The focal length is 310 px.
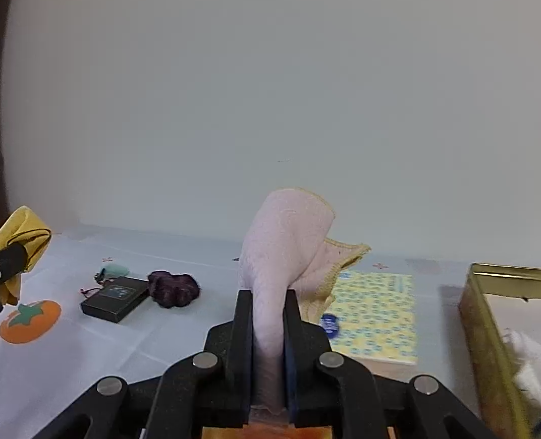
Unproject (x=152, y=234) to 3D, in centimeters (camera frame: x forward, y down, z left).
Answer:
(50.8, 2.6, 20.4)

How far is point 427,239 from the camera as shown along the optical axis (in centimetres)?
41.9

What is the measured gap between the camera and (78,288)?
0.31m

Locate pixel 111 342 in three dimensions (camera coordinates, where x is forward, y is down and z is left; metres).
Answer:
(0.227, 0.107, 0.137)

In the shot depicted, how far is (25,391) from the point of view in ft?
0.48

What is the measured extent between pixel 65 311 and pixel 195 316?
140 millimetres

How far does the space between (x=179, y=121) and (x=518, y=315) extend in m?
0.54

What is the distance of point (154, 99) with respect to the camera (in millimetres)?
461

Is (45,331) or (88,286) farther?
(88,286)

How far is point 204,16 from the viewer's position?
401 millimetres

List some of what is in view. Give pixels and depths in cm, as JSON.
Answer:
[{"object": "gold tin", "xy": [477, 326], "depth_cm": 22.5}, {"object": "small black box", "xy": [116, 298], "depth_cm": 27.7}]

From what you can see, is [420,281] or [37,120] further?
[37,120]

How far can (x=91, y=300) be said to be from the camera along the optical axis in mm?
266

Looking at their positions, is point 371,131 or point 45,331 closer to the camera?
point 45,331

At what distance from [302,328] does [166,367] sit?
0.17 m

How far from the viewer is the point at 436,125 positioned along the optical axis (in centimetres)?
37.1

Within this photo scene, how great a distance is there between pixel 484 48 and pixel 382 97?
187mm

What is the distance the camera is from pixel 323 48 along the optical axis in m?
0.38
